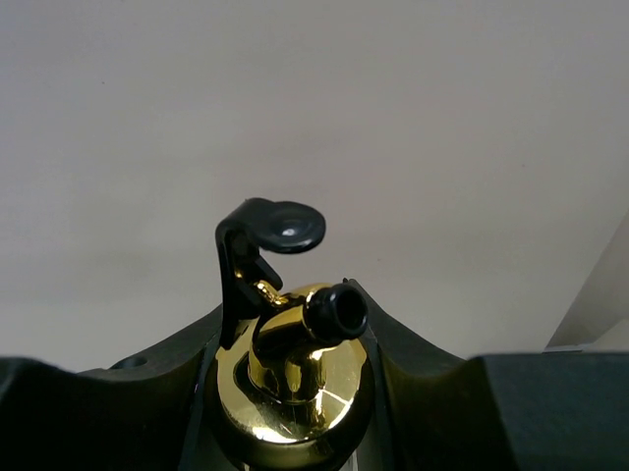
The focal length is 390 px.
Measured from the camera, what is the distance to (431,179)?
12.87 inches

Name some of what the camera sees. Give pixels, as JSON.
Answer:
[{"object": "tall clear glass bottle", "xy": [295, 392]}]

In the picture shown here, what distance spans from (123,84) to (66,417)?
284 mm

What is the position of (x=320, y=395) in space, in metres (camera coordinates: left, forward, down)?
(-0.001, 0.084, 0.034)

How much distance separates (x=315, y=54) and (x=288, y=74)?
23mm

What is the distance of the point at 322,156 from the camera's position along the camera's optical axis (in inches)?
12.21

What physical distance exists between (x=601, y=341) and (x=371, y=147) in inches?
16.85

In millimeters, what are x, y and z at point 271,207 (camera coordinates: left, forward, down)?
(10, 91, -7)

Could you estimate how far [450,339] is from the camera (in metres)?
0.480

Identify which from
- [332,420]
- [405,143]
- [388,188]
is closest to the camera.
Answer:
[332,420]

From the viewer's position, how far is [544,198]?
344mm

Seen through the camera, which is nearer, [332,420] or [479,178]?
[332,420]

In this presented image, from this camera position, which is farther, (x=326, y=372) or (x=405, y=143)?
(x=405, y=143)

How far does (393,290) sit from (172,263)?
0.230m

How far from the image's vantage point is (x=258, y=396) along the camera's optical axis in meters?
0.084

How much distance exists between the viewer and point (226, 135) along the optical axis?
0.296 meters

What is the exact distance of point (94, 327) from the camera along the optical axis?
0.452 meters

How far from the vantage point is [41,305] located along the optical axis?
16.74 inches
